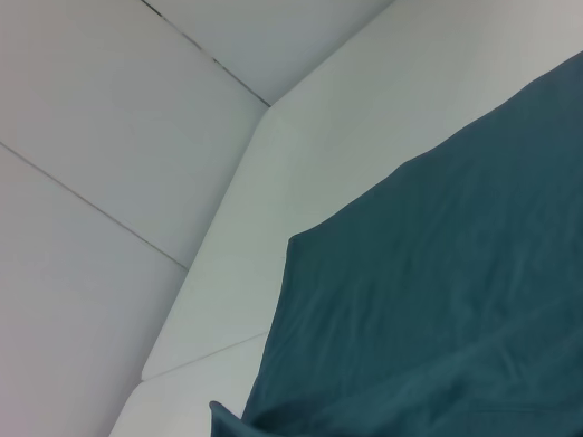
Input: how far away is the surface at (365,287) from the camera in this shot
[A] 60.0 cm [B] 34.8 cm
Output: [A] 60.0 cm
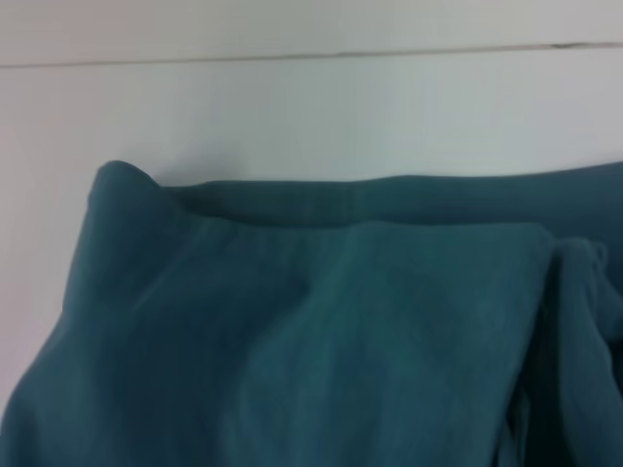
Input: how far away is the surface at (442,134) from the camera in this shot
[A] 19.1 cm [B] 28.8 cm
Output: [B] 28.8 cm
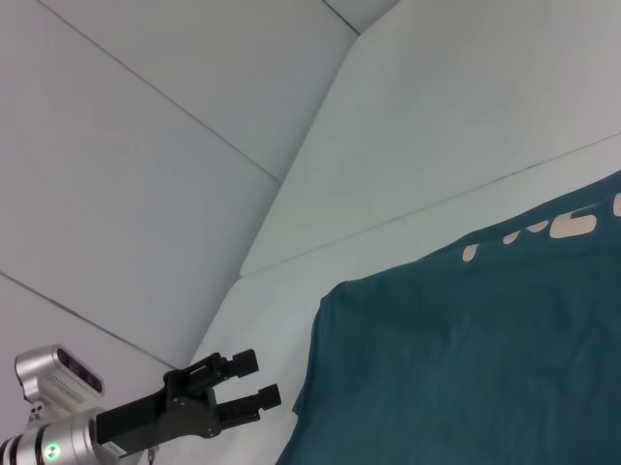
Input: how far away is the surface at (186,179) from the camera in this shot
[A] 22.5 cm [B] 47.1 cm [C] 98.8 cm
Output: [C] 98.8 cm
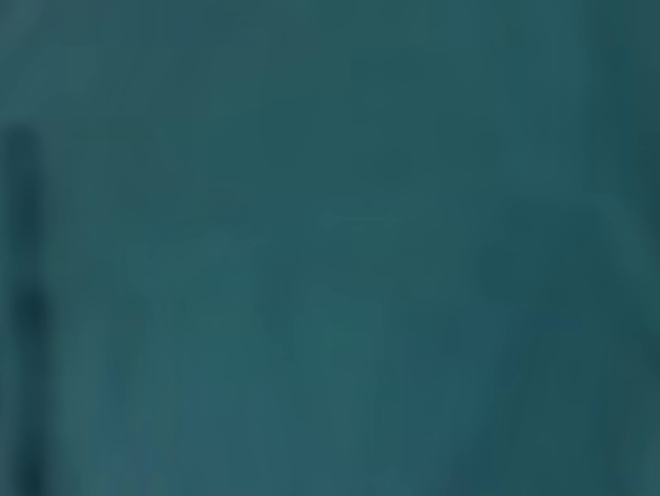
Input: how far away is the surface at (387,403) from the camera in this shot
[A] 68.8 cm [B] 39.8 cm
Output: [B] 39.8 cm
